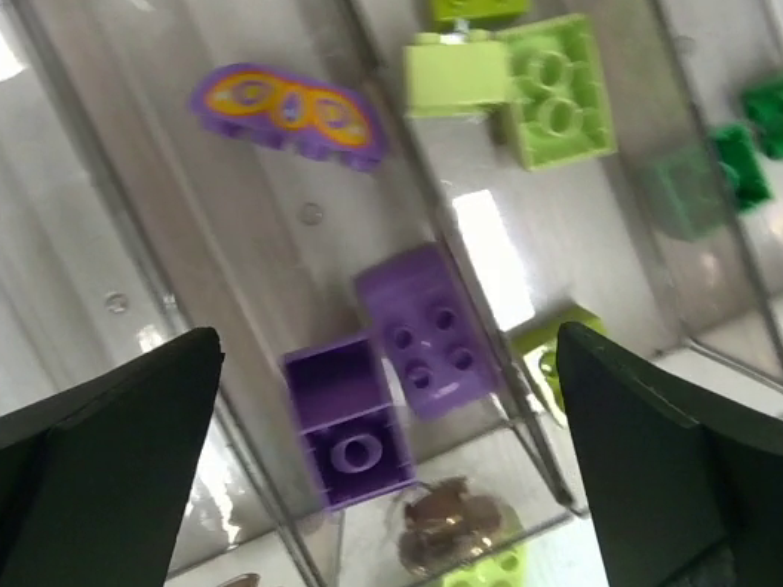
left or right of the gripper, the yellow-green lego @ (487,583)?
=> I'm going with right.
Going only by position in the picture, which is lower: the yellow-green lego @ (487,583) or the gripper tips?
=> In the picture, the yellow-green lego @ (487,583) appears lower than the gripper tips.
